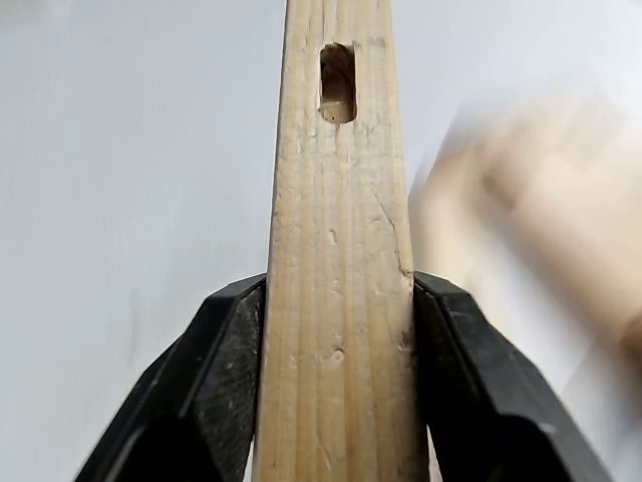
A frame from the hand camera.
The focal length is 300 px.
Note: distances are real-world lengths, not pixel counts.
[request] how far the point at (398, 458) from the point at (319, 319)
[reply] 3.6 centimeters.
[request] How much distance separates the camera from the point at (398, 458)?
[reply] 6.8 centimeters.
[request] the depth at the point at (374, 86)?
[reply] 9.8 centimeters.
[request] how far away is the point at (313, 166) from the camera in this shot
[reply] 9.1 centimeters.
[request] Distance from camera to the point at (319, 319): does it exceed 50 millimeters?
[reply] Yep.
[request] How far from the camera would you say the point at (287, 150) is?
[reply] 9.4 centimeters.
